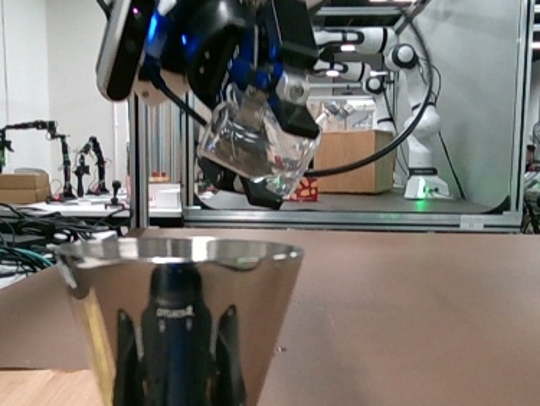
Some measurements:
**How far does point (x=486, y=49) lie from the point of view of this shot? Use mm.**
2366 millimeters

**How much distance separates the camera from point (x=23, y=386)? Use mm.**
371 millimeters

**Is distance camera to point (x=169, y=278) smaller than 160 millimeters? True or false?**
True

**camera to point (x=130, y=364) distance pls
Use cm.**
9.5 centimeters

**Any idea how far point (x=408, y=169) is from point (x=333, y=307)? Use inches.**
81.3 inches

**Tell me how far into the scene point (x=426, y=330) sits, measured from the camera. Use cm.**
58.8 centimeters

